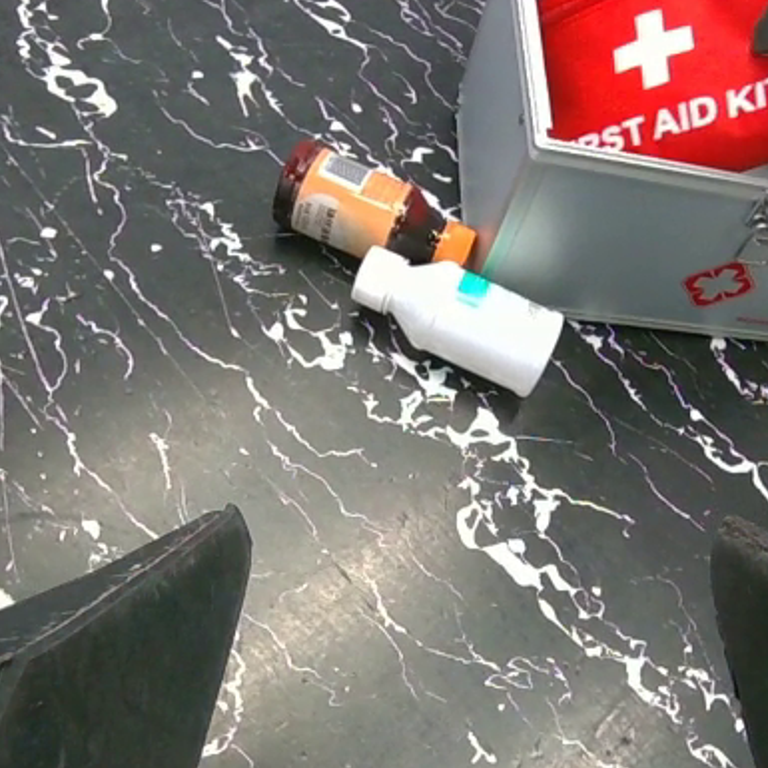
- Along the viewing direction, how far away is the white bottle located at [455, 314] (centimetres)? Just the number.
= 36.5
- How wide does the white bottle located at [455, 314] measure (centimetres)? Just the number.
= 4.3
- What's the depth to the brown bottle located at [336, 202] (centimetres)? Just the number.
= 37.9
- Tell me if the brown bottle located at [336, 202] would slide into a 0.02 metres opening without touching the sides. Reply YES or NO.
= NO
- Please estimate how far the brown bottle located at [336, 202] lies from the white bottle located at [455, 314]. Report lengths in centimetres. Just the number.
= 8.3
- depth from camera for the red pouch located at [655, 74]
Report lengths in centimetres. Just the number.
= 35.8
